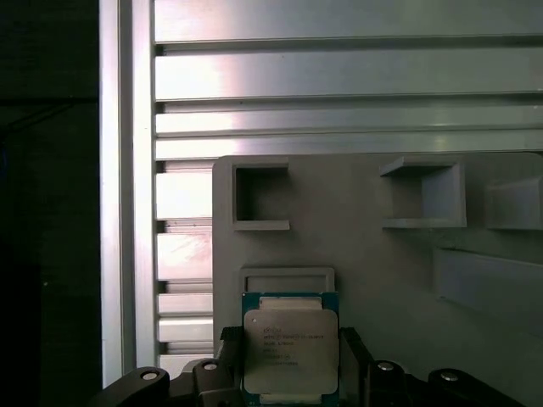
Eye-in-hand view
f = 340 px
Q1. From the camera, how far is the spot at (213,338)? A rough figure will do.
A1. 8 inches

Q2. For this image, determine the depth of the spot at (145,17). A rough figure will do.
A2. 9 inches

Q3. I'd like to know how much farther the spot at (75,237) is than the spot at (287,174) from where the camera is. A rough figure will do.
A3. 33 inches

Q4. Looking at this photo, what's the depth of the spot at (354,118)? A rough figure will do.
A4. 9 inches

Q5. how far the spot at (287,174) from the spot at (213,338)
A rough figure will do.
A5. 5 inches

Q6. please estimate depth for the spot at (164,54)
A rough figure will do.
A6. 9 inches

